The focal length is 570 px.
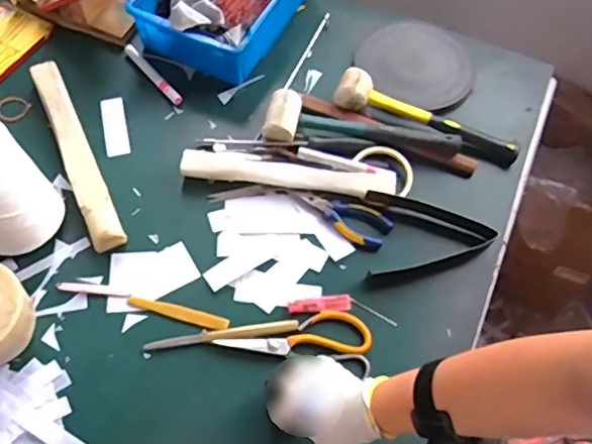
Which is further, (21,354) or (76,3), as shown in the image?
(76,3)

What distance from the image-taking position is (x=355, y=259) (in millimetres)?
760

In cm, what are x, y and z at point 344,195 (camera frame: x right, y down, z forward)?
(6.9, -3.8, 79.7)

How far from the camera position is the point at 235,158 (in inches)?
32.34

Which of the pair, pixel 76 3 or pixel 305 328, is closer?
pixel 305 328

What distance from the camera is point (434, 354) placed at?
0.718 meters

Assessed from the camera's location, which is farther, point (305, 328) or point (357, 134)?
point (357, 134)

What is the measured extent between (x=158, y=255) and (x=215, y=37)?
34.2cm

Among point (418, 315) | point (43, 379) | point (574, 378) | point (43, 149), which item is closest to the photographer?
point (574, 378)

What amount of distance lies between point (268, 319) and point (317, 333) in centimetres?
6.6

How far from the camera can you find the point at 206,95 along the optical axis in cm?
90.2

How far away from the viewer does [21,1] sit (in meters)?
0.954

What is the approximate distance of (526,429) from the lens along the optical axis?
42.7 centimetres

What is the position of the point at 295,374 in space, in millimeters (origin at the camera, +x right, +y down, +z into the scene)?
(-1, 170, 628)

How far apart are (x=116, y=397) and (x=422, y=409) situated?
1.202ft

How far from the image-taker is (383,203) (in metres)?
0.792

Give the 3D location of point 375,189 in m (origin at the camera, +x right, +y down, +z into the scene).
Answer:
(0.111, -0.046, 0.789)

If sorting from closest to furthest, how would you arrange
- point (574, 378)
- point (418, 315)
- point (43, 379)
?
point (574, 378) < point (43, 379) < point (418, 315)

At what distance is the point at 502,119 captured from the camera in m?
0.898

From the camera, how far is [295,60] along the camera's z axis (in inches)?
38.31

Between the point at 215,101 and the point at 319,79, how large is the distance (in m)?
0.174

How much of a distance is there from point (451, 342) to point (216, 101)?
1.652 feet

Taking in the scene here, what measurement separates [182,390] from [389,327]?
0.267 m
